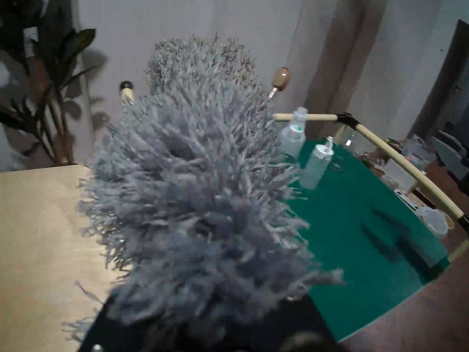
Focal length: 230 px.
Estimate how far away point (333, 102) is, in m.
2.129
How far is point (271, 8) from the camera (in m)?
1.277
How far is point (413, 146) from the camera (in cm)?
178.1
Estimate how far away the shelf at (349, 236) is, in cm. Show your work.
Physical size ~ 34.9 cm
Endpoints: (315, 188), (398, 304)
Size in the image = sqrt((398 - 315)**2 + (304 - 188)**2) = 143 px
Distance = focal length * physical size / size in the image = 230 * 34.9 / 143 = 56.1 cm
